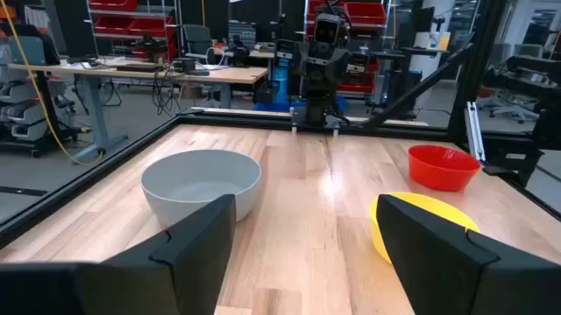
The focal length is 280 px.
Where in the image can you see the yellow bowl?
(441, 209)

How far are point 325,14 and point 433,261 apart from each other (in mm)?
571

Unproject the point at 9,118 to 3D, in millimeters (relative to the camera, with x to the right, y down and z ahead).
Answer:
(-2161, -325, 2216)

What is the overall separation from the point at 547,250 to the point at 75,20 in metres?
5.732

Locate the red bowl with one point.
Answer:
(443, 165)

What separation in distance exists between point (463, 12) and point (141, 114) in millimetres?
4406

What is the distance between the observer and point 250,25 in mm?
3770

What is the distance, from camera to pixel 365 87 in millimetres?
3657

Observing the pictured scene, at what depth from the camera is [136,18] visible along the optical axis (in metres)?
4.159

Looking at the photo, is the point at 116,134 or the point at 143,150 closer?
the point at 143,150

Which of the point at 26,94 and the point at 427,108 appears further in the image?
the point at 427,108

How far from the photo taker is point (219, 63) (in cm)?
284.1

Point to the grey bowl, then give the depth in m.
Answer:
(202, 185), 0.453 m

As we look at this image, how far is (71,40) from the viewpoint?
4391 millimetres

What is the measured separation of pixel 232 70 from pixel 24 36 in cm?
148.7

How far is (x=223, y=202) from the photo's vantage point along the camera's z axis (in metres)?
0.096

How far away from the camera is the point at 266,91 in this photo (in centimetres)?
242.1

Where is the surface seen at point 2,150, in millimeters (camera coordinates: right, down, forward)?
(-2419, -76, 2420)

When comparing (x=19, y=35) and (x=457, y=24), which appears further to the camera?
(x=457, y=24)

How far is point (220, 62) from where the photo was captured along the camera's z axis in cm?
273.7
